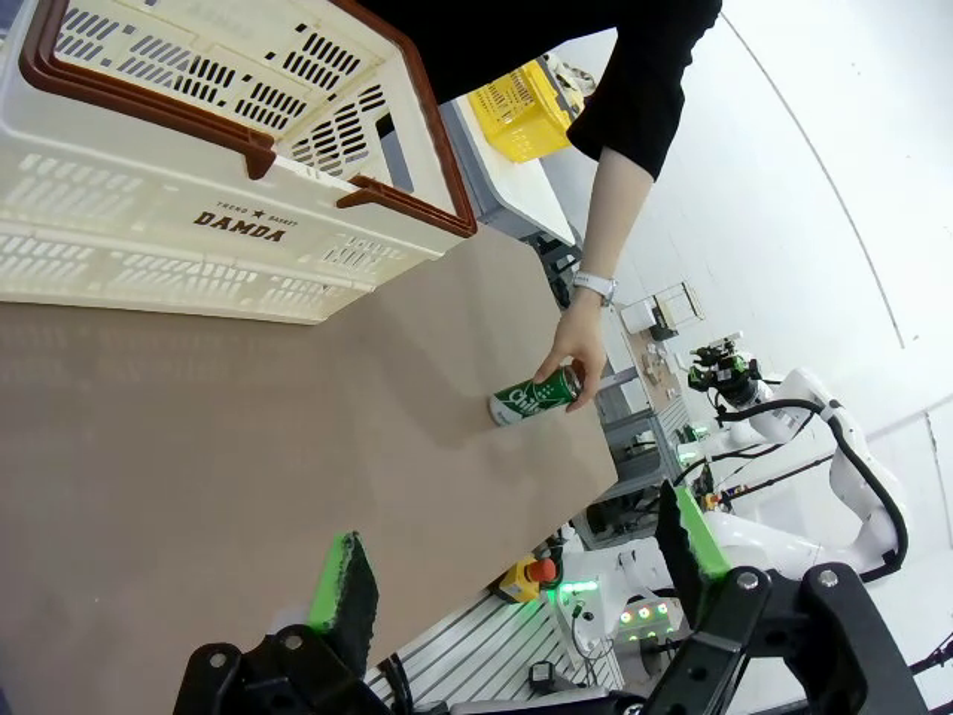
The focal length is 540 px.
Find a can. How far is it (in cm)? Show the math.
Location: (527, 398)
Edges: (490, 413), (578, 380)
Size in pixels = √((578 − 490)² + (413 − 380)²) = 94 px
Real size ≈ 14.0 cm
Distance = focal length × real size ÷ size in pixels = 540 × 14.0 ÷ 94 = 80.4 cm
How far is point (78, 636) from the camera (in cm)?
24.4
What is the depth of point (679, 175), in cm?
426.0
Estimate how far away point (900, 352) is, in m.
3.462
